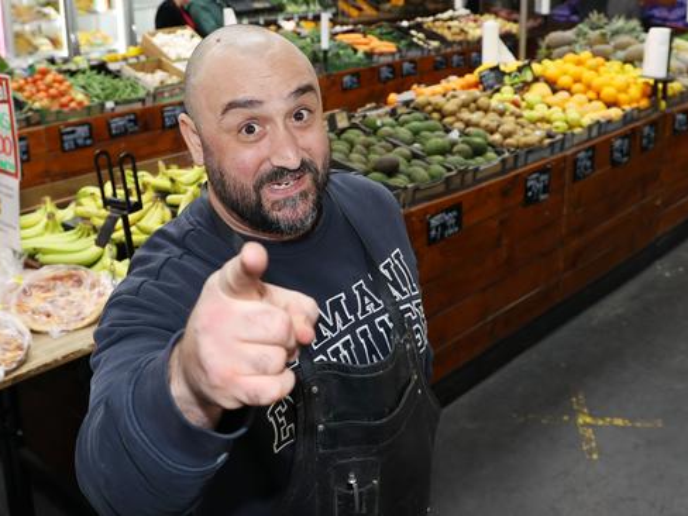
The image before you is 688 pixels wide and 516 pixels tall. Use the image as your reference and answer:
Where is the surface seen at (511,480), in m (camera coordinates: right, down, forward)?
(0.71, 0.95, 3.73)

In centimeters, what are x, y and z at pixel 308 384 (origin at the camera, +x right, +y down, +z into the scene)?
(-7, 25, 170)

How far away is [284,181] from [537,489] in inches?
99.6

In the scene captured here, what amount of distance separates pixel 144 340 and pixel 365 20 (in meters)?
9.90

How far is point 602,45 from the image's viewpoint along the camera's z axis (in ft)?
22.2

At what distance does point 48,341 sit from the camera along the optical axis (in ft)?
9.49

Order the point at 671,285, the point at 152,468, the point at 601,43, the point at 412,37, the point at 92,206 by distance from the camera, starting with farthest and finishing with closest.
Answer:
the point at 412,37 → the point at 601,43 → the point at 671,285 → the point at 92,206 → the point at 152,468

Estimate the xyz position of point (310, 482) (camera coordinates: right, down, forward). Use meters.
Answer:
(-0.07, 0.45, 1.71)

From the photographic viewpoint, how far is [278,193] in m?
1.60

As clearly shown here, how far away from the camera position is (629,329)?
5107 mm

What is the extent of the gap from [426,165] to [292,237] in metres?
2.51

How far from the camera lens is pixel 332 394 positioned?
1.72 meters

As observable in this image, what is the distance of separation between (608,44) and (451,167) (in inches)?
134

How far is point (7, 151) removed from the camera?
10.8ft

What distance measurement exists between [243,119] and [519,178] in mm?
3092

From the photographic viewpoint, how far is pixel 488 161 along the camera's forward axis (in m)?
4.37

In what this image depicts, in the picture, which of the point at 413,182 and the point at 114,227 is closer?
the point at 114,227

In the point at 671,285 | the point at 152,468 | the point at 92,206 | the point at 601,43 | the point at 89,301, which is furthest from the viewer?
the point at 601,43

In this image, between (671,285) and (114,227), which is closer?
(114,227)

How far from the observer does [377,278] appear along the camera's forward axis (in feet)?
6.11

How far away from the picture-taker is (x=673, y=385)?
14.7 feet

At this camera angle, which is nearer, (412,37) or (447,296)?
(447,296)

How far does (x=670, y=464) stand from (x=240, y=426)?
3.14 meters
